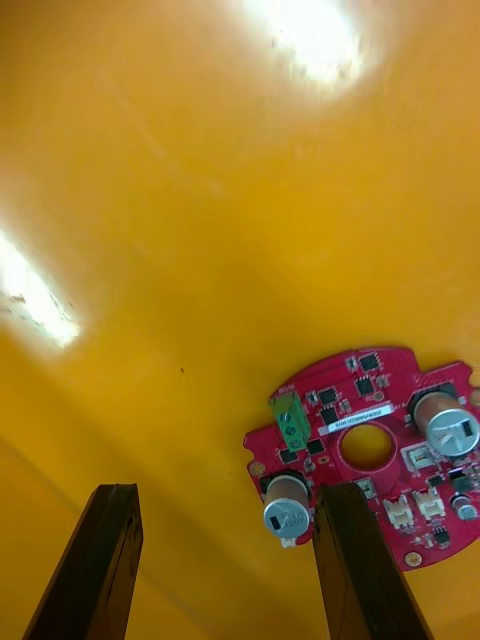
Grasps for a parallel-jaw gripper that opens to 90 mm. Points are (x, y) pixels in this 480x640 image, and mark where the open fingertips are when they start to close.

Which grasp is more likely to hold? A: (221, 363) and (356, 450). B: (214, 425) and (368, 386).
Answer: B

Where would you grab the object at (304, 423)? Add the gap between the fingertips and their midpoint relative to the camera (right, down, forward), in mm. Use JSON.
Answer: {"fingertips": [[254, 436], [333, 403]], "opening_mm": 32, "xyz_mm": [23, 40, 144]}

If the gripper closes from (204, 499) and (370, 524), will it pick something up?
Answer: Yes

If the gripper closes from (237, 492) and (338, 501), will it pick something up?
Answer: Yes

